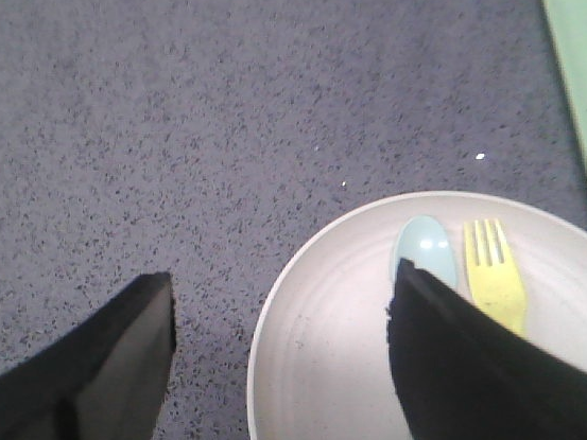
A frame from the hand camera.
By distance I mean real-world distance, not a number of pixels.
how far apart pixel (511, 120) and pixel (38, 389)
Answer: About 0.334 meters, straight-line.
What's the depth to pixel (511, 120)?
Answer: I'd say 0.341 meters.
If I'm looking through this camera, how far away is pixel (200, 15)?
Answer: The camera is 0.411 meters from pixel (200, 15).
